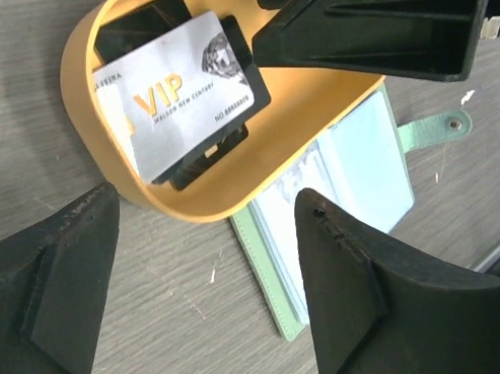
Does the TCP fall short of the orange oval tray @ (87, 115) after 50 mm along its heading? Reply YES or NO.

NO

lateral delta fingertips to the orange oval tray @ (87, 115)
Measure in mm. Answer in a sentence.

With respect to the gripper tips, the lateral displacement of the orange oval tray @ (87, 115) is 44 mm to the left.

What's the forward offset of the silver VIP credit card @ (176, 94) from the fingertips along the tool axis, in mm? Answer in a sentence.

For the fingertips to be even with the silver VIP credit card @ (176, 94), the arm must advance 70 mm.

teleop check: sideways distance from claw to the silver VIP credit card @ (176, 94), in mm? Answer in a sentence.

The lateral move that lines the hand up with the silver VIP credit card @ (176, 94) is 15 mm to the left.

